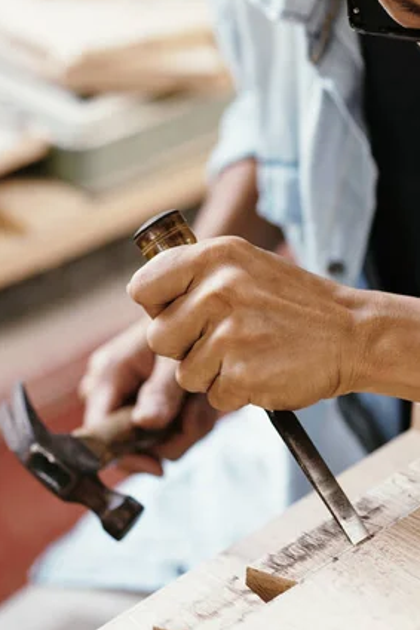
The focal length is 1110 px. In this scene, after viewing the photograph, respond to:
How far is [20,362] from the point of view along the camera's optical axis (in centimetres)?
260

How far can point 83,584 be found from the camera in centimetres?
132

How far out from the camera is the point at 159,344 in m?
0.92

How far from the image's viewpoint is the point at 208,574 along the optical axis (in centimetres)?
92

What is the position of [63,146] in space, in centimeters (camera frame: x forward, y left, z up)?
(211, 28, 32)

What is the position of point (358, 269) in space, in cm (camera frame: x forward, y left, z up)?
(138, -18, 6)

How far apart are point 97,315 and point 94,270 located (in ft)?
0.57

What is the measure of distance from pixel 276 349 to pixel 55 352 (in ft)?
5.96

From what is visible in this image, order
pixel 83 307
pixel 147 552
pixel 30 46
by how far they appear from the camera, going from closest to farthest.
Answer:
pixel 147 552, pixel 30 46, pixel 83 307

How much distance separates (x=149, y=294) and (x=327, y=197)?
1.71 feet

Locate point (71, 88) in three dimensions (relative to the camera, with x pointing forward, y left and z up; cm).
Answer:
(219, 27, 45)

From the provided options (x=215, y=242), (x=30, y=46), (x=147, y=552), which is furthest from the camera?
(x=30, y=46)

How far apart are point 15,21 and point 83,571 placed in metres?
1.31

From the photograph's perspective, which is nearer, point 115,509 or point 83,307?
point 115,509

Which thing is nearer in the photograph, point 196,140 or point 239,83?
point 239,83

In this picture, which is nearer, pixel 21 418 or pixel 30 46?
pixel 21 418

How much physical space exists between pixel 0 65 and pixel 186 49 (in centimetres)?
38

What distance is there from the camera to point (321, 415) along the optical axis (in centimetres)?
147

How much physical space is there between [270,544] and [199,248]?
0.27 m

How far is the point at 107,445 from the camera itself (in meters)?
1.18

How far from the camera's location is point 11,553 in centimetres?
227

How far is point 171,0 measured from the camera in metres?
2.36

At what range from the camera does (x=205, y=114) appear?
7.44ft
